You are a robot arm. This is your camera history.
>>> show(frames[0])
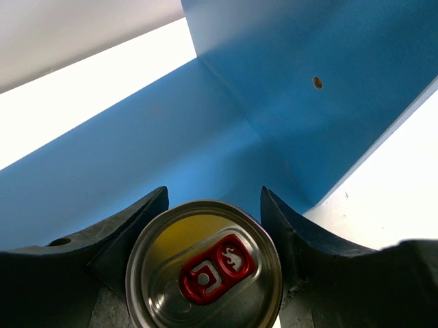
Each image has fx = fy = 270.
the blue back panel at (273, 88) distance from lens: 16.8 centimetres
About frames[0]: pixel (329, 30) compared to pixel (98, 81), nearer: Pixel (329, 30)
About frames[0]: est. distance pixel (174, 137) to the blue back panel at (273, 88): 12.6 centimetres
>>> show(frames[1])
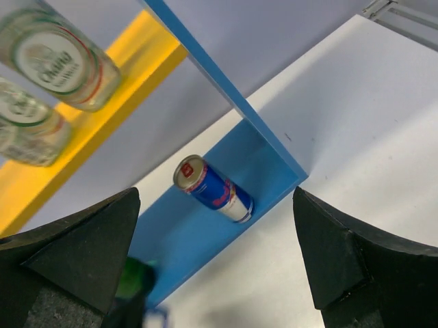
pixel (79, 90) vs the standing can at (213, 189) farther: The standing can at (213, 189)
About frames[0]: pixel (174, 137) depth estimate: 26.3 centimetres
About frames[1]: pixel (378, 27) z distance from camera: 47.7 centimetres
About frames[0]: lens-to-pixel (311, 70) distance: 12.1 centimetres
